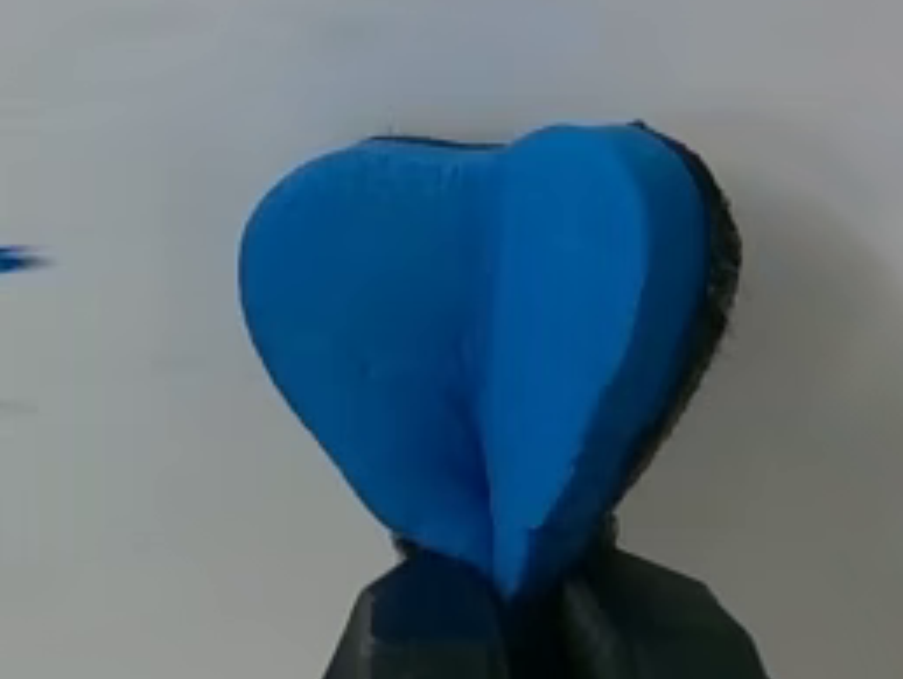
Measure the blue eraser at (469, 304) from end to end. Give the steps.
Physical size ≈ 2.9 cm
Edges: (357, 492), (575, 128)
Size in the image = sqrt((575 - 357)^2 + (492 - 128)^2) = 424 px
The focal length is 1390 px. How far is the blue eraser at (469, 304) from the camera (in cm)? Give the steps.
Distance from the camera = focal length * physical size / size in the image = 1390 * 2.9 / 424 = 9.5 cm
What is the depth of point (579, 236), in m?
0.090
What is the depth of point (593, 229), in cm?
9.0
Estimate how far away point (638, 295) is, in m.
0.087
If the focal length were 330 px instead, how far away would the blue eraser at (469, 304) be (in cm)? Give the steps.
Distance from the camera = focal length * physical size / size in the image = 330 * 2.9 / 424 = 2.3 cm
